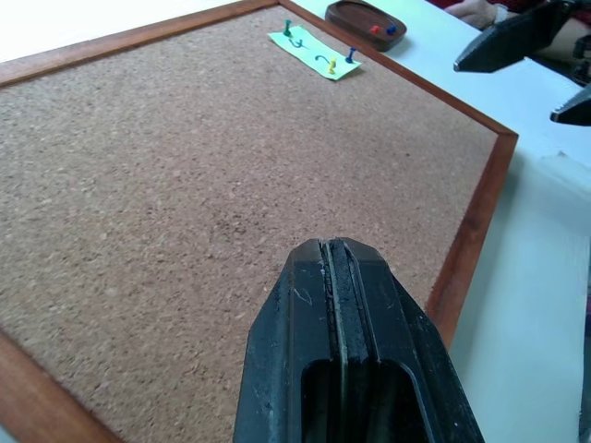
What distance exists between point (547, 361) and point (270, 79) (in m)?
0.27

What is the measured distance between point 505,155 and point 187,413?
0.30 m

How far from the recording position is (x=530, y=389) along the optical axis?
18.6 centimetres

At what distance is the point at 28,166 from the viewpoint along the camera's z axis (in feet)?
0.58

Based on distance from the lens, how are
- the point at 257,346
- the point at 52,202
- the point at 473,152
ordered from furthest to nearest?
the point at 473,152 → the point at 52,202 → the point at 257,346

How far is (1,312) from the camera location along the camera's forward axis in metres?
0.13

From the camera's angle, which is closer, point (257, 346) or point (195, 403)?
point (257, 346)

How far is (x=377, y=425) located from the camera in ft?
0.20

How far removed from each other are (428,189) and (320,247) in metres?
0.19

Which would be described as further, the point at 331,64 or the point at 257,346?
the point at 331,64

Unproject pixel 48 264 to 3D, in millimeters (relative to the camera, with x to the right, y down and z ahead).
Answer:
(-103, 17, 150)

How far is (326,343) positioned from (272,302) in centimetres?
1.6

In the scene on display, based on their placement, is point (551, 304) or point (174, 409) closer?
point (174, 409)

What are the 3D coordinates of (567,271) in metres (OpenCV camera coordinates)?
(0.190, 0.034, 0.252)

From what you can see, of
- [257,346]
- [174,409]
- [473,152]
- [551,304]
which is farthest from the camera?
[473,152]

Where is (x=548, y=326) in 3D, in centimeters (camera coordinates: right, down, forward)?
(15.1, 6.2, 21.6)

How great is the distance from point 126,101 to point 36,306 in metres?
0.14

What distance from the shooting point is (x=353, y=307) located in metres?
0.07

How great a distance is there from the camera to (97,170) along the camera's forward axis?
0.19 metres

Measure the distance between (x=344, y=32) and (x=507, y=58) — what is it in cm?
18.4

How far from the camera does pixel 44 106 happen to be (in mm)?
205

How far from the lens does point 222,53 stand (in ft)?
0.96

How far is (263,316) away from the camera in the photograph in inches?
2.68
